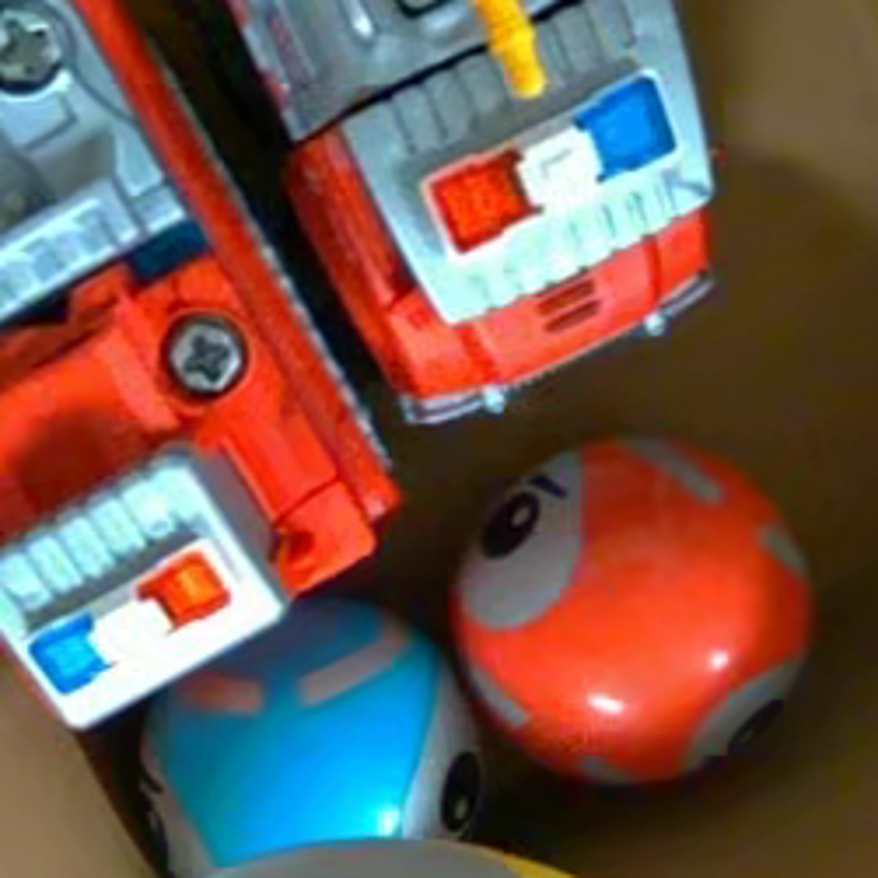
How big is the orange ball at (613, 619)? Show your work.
True size ≈ 5.5 cm
Edge pixels: (478, 687), (787, 533)
Size in the image = √((787 − 478)² + (687 − 533)²) = 345 px
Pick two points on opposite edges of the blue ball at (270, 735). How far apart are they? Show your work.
True size ≈ 5.3 cm
Edge pixels: (146, 755), (467, 705)
Size in the image = √((467 − 146)² + (755 − 705)²) = 325 px
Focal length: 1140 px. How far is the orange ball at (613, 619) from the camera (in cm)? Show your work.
Distance = focal length × true size ÷ size in the image = 1140 × 5.5 ÷ 345 = 18.2 cm
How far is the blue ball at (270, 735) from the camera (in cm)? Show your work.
Distance = focal length × true size ÷ size in the image = 1140 × 5.3 ÷ 325 = 18.6 cm
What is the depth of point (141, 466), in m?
0.131
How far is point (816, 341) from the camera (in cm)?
21.2
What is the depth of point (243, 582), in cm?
13.6
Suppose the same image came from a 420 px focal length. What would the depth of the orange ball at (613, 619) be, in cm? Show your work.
Distance = focal length × true size ÷ size in the image = 420 × 5.5 ÷ 345 = 6.7 cm
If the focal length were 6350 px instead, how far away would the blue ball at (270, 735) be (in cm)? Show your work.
Distance = focal length × true size ÷ size in the image = 6350 × 5.3 ÷ 325 = 103.6 cm
